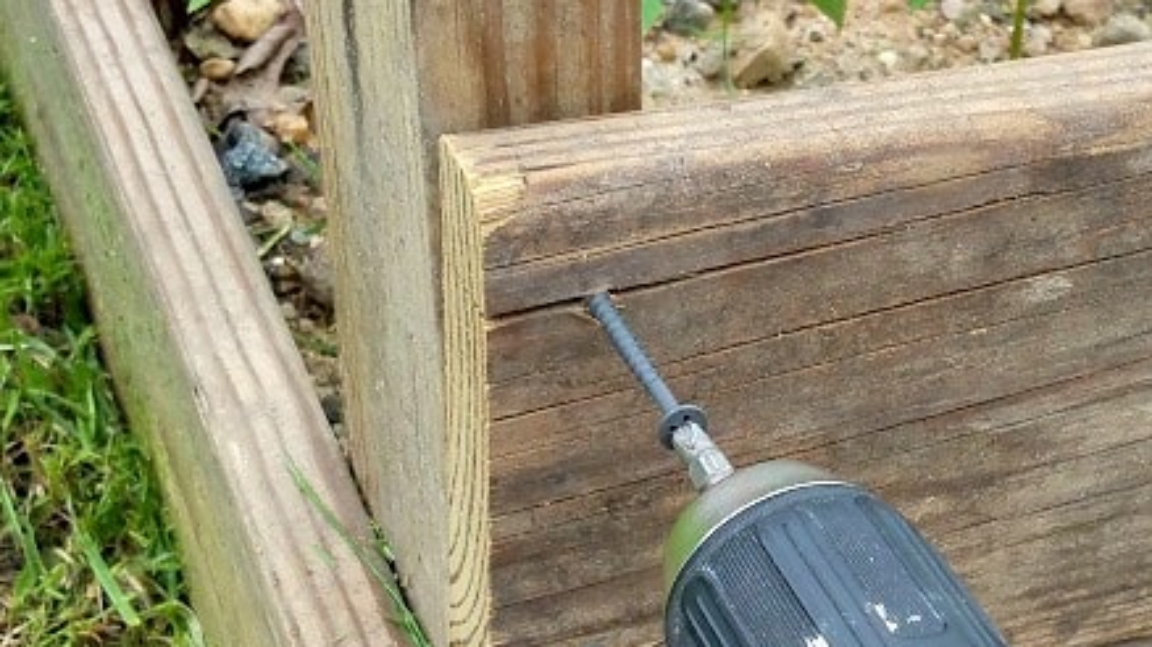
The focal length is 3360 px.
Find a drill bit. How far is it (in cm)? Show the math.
Position in the image: (666, 401)
Endpoints: (593, 295), (716, 482)
Span in the image = √((716 - 593)² + (482 - 295)²) = 224 px
Real span ≈ 3.9 cm
Distance = focal length · real span / span in the image = 3360 · 3.9 / 224 = 58.5 cm
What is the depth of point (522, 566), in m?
0.65
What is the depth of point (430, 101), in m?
0.61
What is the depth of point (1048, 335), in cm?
67.8
